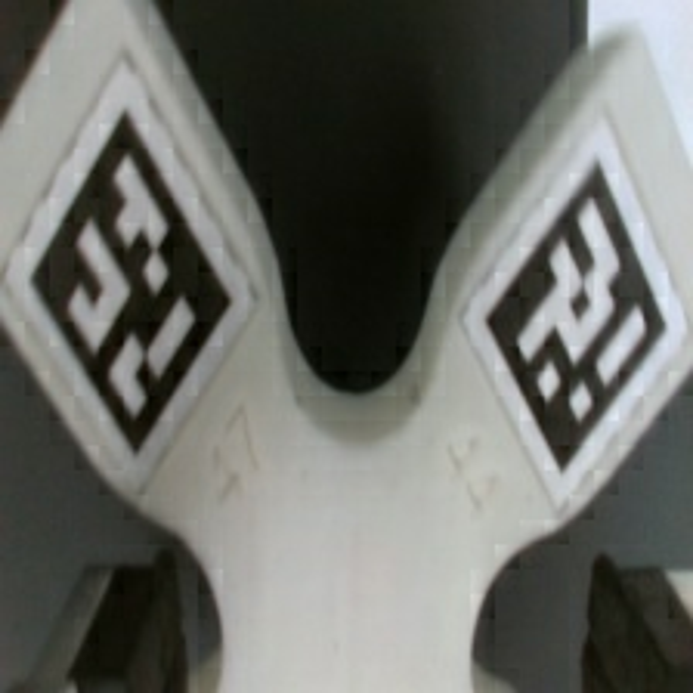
Check: pixel (211,533) nearer than 17 centimetres to camera? -> Yes.
Distance of pixel (487,641) relative to pixel (211,533)? No need to be exact. Say it as you would aloud. -> Eight centimetres.
which of pixel (137,598) and pixel (496,44) does the camera see from farther away -> Pixel (496,44).
